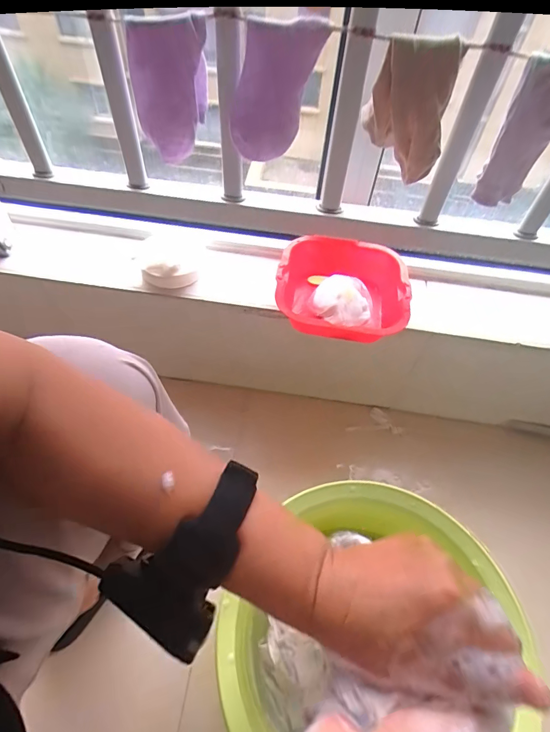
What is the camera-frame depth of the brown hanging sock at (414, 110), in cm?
40.3
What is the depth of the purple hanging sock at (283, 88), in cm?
40.3
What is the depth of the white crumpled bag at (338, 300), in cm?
57.7
